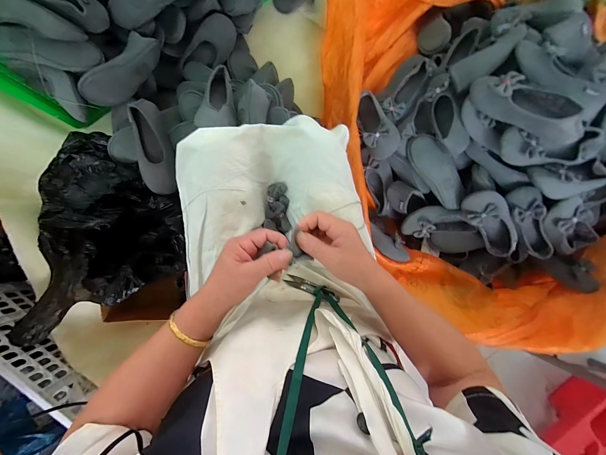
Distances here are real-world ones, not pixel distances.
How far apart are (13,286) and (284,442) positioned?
1.006m

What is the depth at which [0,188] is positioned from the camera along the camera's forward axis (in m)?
0.750

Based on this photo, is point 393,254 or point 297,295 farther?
point 393,254

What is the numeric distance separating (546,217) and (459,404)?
0.706 meters

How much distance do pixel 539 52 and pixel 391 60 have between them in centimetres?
38.8

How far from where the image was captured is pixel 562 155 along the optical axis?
0.624 meters

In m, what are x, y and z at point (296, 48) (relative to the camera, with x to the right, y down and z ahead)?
(-0.023, -0.652, 0.932)

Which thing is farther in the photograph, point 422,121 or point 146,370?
point 422,121

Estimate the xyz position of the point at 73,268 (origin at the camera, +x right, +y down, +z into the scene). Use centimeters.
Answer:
(-61.5, 10.9, 68.3)

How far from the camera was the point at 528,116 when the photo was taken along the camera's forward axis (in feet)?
1.904

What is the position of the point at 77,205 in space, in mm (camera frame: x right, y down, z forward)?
(-553, -53, 627)

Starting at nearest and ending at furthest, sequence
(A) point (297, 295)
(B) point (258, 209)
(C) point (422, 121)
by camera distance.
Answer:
(A) point (297, 295), (B) point (258, 209), (C) point (422, 121)

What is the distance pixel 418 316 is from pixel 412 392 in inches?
4.12

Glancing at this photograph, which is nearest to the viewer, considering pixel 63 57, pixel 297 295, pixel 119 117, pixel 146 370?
pixel 146 370

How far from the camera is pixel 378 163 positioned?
0.784 m

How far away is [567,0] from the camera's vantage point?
0.768 metres

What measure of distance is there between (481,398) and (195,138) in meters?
0.539

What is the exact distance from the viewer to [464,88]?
25.70 inches

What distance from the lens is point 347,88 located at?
76.3cm

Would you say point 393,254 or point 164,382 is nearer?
point 164,382

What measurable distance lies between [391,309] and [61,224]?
29.21 inches

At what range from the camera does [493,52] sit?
25.88 inches

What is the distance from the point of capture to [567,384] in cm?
91.7
